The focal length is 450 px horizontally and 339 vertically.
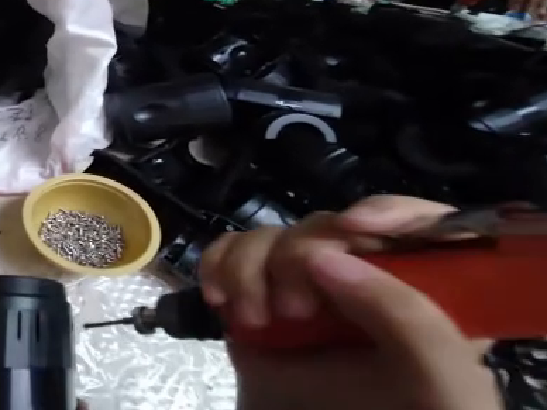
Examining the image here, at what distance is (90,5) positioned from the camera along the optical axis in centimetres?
31.2

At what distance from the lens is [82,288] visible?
1.204 feet

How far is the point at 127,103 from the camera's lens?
409 millimetres

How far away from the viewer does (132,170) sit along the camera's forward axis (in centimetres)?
39.3

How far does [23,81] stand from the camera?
0.407 meters

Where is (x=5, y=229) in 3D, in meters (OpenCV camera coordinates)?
(-0.202, 0.043, 0.355)

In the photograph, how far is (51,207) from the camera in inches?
14.89

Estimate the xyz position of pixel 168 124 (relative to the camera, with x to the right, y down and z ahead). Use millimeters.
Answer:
(-77, -87, 419)

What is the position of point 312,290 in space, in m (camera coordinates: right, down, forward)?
(0.009, 0.034, 0.185)

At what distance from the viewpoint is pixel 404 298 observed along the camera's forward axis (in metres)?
0.175

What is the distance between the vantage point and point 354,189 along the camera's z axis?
481 mm

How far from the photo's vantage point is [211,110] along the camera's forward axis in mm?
424
